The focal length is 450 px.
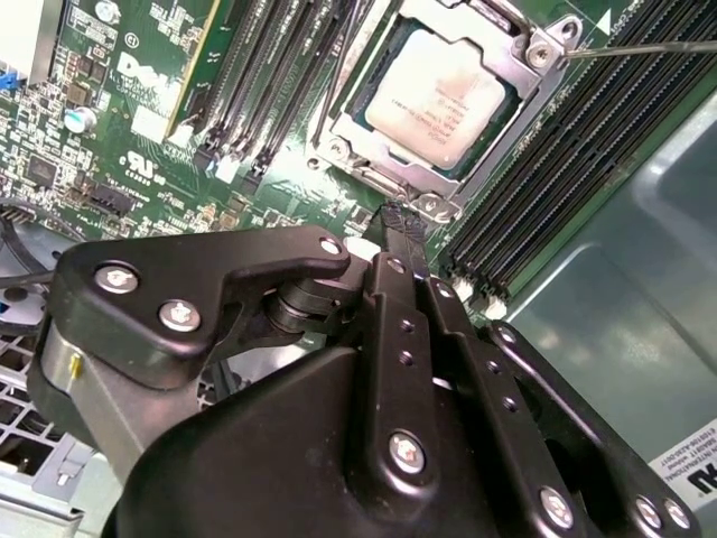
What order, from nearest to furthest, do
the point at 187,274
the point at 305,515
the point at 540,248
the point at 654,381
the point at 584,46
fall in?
the point at 305,515 < the point at 187,274 < the point at 654,381 < the point at 584,46 < the point at 540,248

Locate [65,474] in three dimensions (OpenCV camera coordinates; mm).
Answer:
(-129, 92, 195)

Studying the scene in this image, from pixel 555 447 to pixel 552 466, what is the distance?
29 millimetres

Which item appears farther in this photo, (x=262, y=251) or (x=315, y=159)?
(x=315, y=159)

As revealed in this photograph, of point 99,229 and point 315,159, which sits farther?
point 99,229

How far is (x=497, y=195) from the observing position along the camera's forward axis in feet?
0.635

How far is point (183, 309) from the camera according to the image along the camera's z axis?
0.072 meters

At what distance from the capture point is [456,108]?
169mm

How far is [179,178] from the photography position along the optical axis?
0.196m

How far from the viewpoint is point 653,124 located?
0.578 feet

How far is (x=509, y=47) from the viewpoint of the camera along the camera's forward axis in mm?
159

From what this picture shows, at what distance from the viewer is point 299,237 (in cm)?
11.0

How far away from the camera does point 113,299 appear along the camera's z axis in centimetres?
6.7

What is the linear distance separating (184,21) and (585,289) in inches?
7.51

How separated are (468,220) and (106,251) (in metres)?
0.157

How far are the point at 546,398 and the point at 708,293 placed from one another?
0.261 ft

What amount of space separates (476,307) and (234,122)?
132 millimetres

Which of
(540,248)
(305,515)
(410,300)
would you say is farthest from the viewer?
(540,248)

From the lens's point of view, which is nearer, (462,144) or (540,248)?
(462,144)

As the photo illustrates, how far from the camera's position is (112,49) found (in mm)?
169

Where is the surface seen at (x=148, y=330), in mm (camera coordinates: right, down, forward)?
(-31, 9, 66)

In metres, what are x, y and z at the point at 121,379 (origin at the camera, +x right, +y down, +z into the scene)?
(-0.037, 0.018, 0.069)

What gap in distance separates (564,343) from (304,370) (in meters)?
0.141
